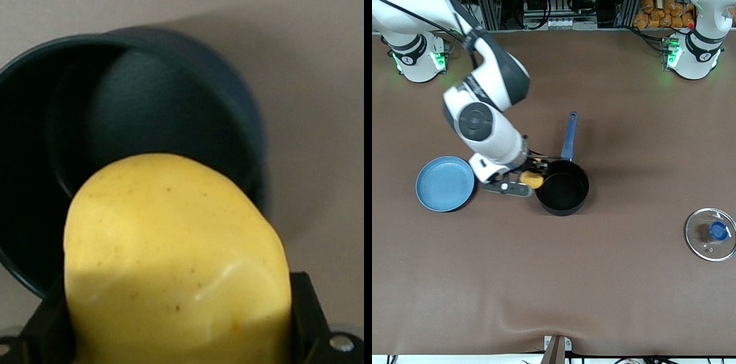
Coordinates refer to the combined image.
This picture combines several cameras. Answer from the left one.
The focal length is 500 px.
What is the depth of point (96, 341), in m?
0.14
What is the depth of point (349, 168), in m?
0.33
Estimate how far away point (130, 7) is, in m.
0.33
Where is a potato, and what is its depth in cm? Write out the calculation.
Pixel: (174, 283)
Edges: (64, 288), (289, 284)
Span in pixels = √((289 - 64)² + (288 - 284)²) = 225 px
True span ≈ 6.4 cm
Depth = focal length × true span / span in pixels = 500 × 6.4 / 225 = 14.2 cm
